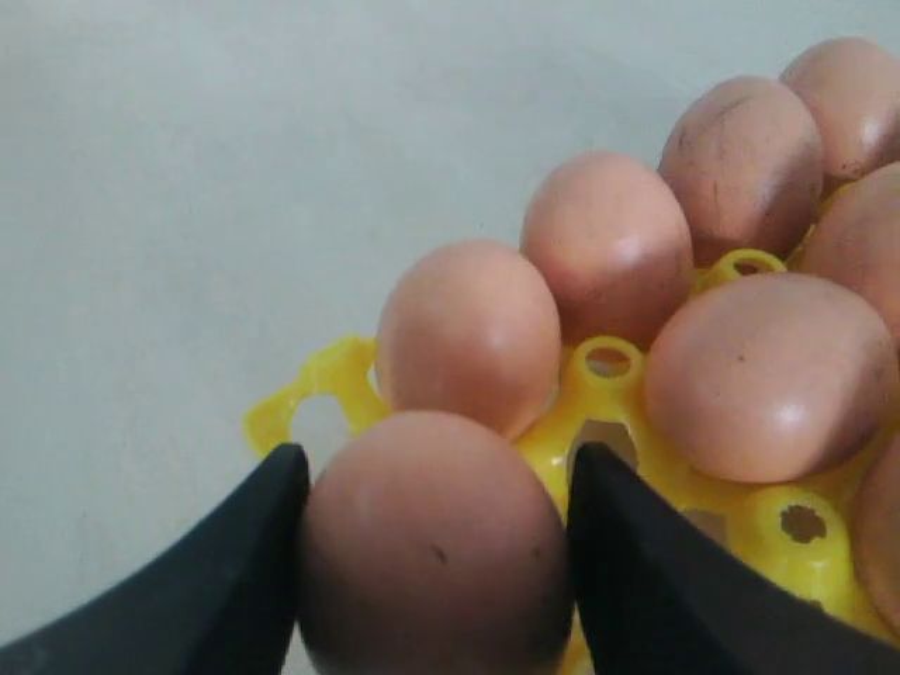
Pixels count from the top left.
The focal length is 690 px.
**Please find the distance between the brown egg at [433, 550] and the gripper's fingertips. (Unit: centimeters)**
2.9 centimetres.

